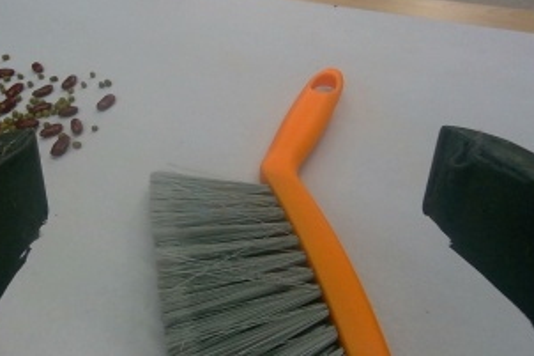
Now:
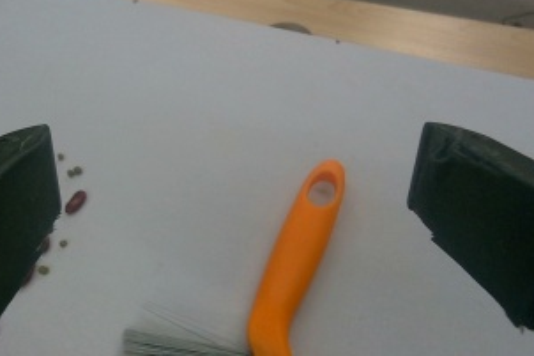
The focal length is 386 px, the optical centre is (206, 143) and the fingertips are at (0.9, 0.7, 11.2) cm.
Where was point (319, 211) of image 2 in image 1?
[323, 96]
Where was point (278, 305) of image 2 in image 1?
[289, 152]
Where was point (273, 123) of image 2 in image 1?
[279, 53]
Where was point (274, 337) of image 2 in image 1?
[286, 170]
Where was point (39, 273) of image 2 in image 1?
[73, 148]
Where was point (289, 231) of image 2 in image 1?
[296, 107]
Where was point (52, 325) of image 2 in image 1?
[84, 181]
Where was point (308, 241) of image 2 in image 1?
[313, 113]
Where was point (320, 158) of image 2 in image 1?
[322, 68]
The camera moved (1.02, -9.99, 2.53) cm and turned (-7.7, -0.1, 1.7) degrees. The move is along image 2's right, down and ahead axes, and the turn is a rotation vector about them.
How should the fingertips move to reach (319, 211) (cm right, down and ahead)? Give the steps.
Same point in image 1: (323, 96)
Lens distortion: small
Corrected for the turn = (323, 96) rotated by (7.7, 0.1, -1.7) degrees = (325, 39)
Disparity in y = 39 - 211 = -172 px
Pixels from centre = 39 - 143 = -104 px
Depth = (focal length · move down - pixels from centre · move ahead) / disparity = (386 · (-9.99) - (-104) · 2.53) / (-172) = (-3856.14 - (-263.12)) / (-172) = -3593.02 / (-172) = 20.9 cm
Right of the camera = (x - centre x) · depth / focal length = (319 - 206) · 20.9 / 386 = 6.1 cm
Down from the camera = (y - centre y) · depth / focal length = (211 - 143) · 20.9 / 386 = 3.7 cm
Offset = (right, down, depth) - fingertips = (6.1, 3.7, 20.9) - (0.9, 0.7, 11.2) = (5.2, 3.0, 9.7) cm
Between the fingers? no
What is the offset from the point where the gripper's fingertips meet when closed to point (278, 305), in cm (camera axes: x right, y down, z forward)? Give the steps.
Same point in image 1: (289, 152)
Lens distortion: small
Corrected for the turn = (289, 152) rotated by (7.7, 0.1, -1.7) degrees = (290, 97)
Disparity in y = 97 - 305 = -208 px
Pixels from centre = 97 - 143 = -46 px
Depth = (focal length · move down - pixels from centre · move ahead) / disparity = (386 · (-9.99) - (-46) · 2.53) / (-208) = (-3856.14 - (-116.38)) / (-208) = -3739.76 / (-208) = 18.0 cm
Right of the camera = (x - centre x) · depth / focal length = (278 - 206) · 18.0 / 386 = 3.4 cm
Down from the camera = (y - centre y) · depth / focal length = (305 - 143) · 18.0 / 386 = 7.6 cm
Offset = (right, down, depth) - fingertips = (3.4, 7.6, 18.0) - (0.9, 0.7, 11.2) = (2.5, 6.9, 6.8) cm
Between the fingers? no
